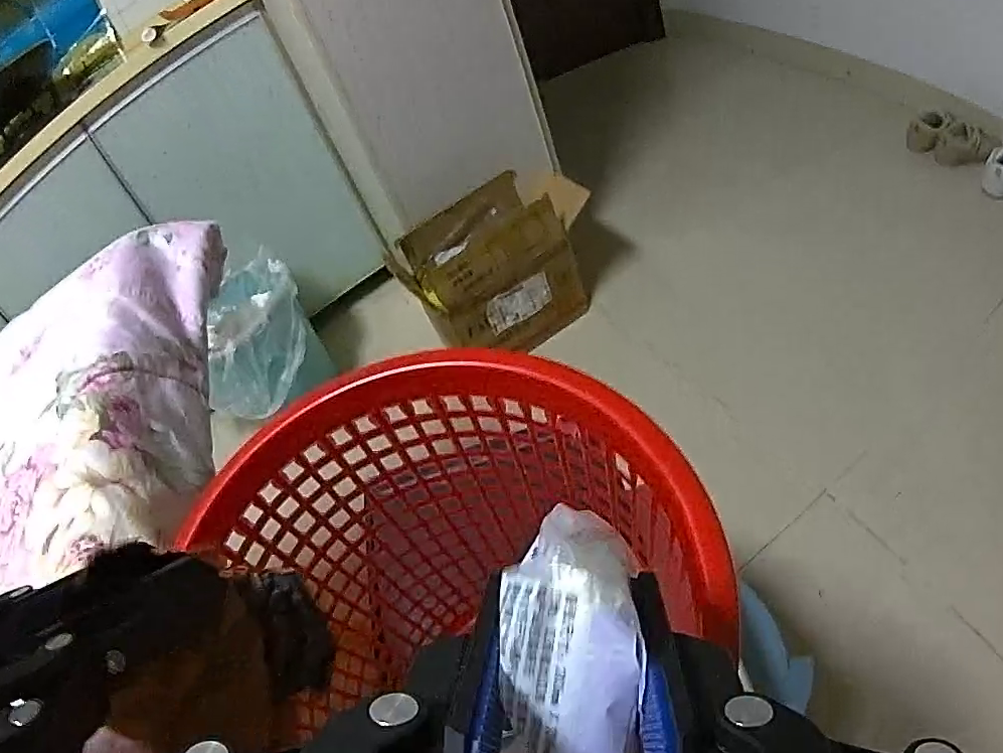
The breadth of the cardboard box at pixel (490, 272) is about 11 inches.
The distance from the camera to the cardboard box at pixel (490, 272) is 39 inches.
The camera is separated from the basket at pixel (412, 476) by 10 inches.
